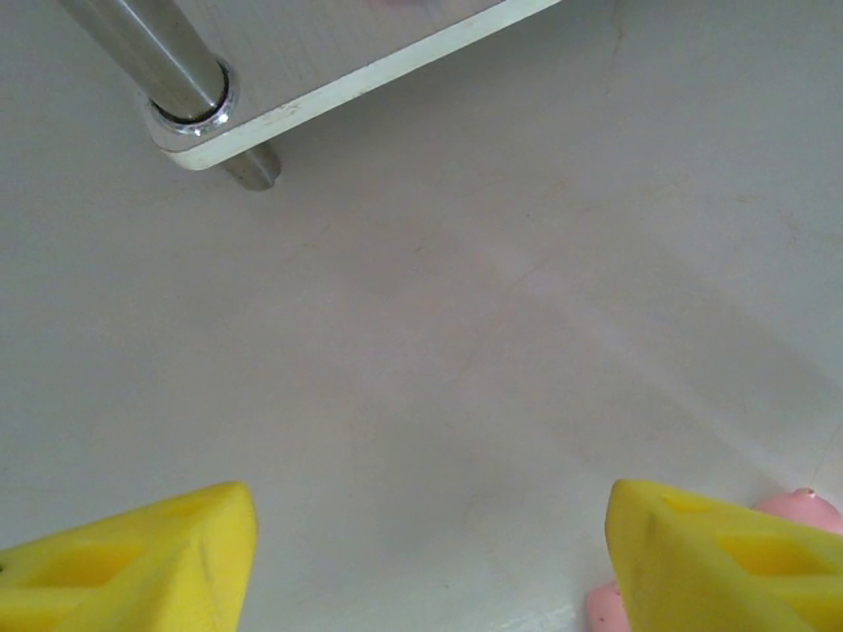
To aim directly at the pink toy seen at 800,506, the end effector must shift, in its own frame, down.
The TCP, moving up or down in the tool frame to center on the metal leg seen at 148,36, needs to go 0.080 metres up.
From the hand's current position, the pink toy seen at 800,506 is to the right.
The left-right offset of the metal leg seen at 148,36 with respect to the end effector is 0.076 metres left.
